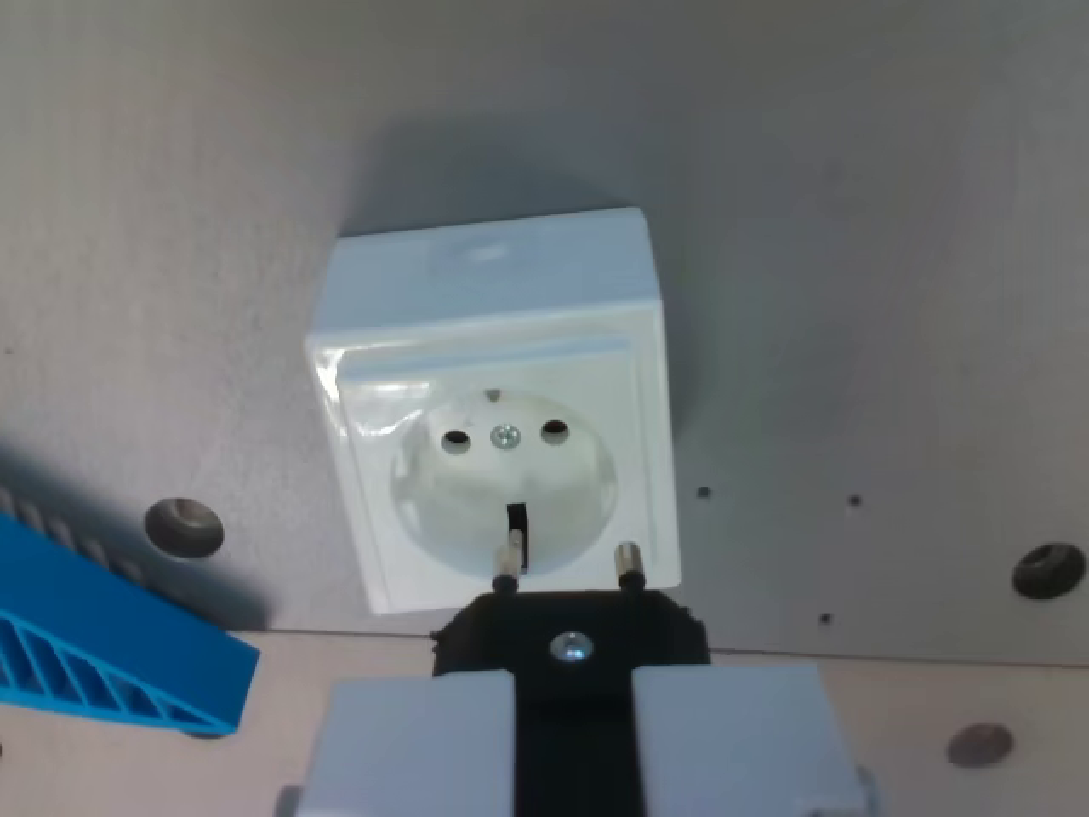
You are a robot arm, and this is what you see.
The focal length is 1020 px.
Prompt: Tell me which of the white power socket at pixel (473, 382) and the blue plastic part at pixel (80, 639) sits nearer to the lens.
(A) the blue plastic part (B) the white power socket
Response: (B)

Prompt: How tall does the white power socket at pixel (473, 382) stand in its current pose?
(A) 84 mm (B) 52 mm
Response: (B)

